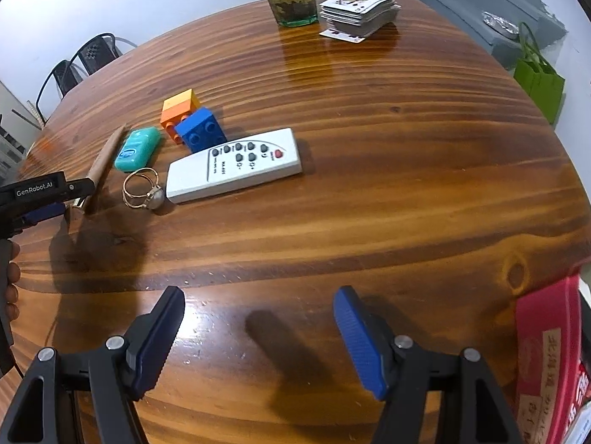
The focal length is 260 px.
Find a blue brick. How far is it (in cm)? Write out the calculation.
Location: (201, 132)
Opposite edges: (183, 141), (217, 122)
Size in pixels = sqrt((217 - 183)^2 + (141 - 122)^2) = 39 px
Real size: about 3.1 cm
Distance = focal length * real size / size in pixels = 260 * 3.1 / 39 = 20.7 cm
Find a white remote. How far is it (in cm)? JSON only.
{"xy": [241, 163], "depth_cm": 18.0}
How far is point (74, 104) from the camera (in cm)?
46.5
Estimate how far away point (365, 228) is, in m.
0.149
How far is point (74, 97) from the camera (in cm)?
50.3
